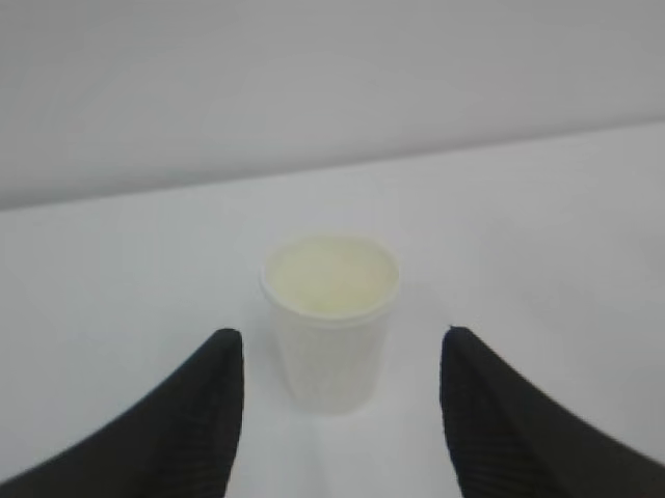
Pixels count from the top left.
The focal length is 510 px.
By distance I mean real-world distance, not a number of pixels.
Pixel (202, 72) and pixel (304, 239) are 274 mm apart.
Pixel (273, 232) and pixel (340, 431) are 207 mm apart.
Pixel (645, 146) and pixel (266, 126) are 421 mm apart.
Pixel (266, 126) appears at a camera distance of 527 mm.
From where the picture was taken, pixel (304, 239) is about 282 mm away.
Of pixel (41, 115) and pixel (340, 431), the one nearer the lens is pixel (340, 431).
